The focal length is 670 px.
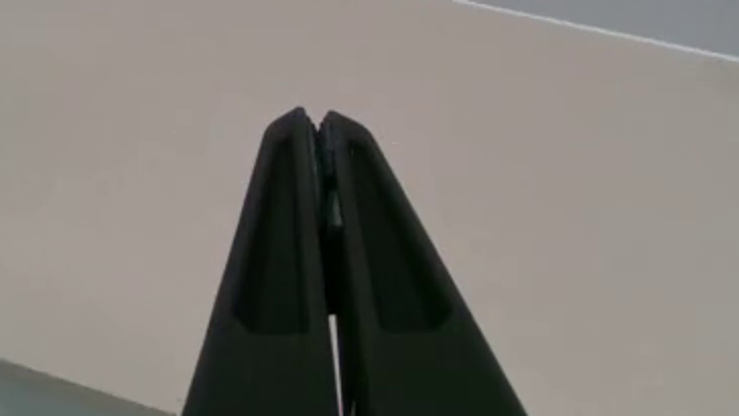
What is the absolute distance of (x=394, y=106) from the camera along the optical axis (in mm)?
552

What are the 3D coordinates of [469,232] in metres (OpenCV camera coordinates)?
(0.065, 0.016, 0.468)

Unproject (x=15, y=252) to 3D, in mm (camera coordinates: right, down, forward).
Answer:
(-214, 28, 377)

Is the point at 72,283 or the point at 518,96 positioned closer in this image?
the point at 72,283

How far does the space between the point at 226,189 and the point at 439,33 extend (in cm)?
30.9

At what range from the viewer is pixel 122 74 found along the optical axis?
0.514m

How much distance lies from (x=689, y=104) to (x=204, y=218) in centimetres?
46.4

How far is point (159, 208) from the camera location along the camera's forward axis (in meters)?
0.423

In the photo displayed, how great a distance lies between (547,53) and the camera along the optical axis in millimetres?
663

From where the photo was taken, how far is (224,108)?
0.506 m

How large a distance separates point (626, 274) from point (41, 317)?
0.367 meters

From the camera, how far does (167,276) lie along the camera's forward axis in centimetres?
38.8

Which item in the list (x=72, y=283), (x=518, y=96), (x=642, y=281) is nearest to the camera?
(x=72, y=283)

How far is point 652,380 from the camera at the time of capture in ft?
1.355

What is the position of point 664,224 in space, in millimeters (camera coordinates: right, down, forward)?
(209, 10, 516)

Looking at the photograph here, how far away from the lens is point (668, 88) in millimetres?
659

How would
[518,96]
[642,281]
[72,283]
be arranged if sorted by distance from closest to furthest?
[72,283], [642,281], [518,96]

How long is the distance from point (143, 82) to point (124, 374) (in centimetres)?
26.0

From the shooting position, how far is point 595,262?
471 mm

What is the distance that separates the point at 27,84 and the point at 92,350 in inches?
9.90

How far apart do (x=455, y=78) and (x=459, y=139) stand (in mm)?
88

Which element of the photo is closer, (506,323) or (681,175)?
(506,323)
